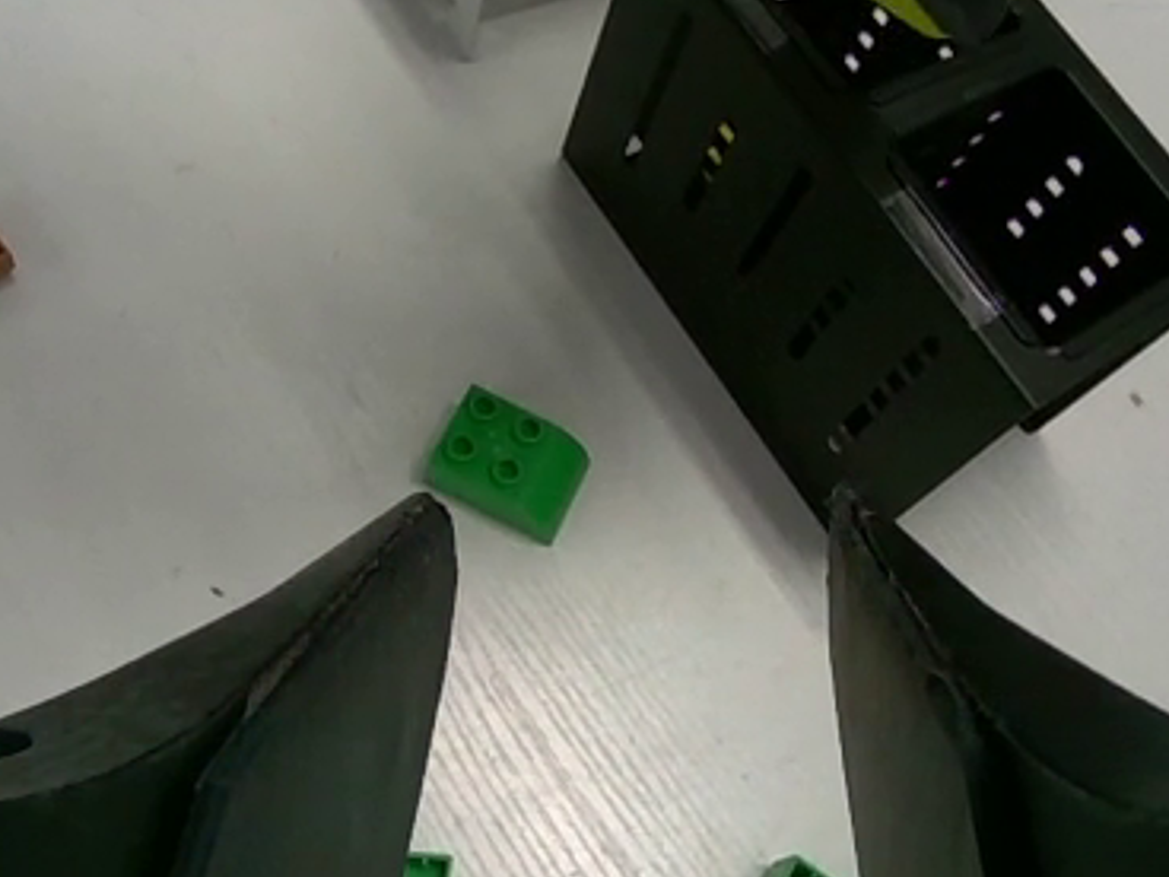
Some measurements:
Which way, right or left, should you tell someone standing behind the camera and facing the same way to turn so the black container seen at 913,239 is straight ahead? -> right
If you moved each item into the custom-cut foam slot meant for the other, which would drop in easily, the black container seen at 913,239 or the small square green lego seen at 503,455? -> the small square green lego
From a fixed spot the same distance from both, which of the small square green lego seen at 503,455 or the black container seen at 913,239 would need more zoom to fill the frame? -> the small square green lego
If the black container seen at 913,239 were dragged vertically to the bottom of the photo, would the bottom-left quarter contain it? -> no
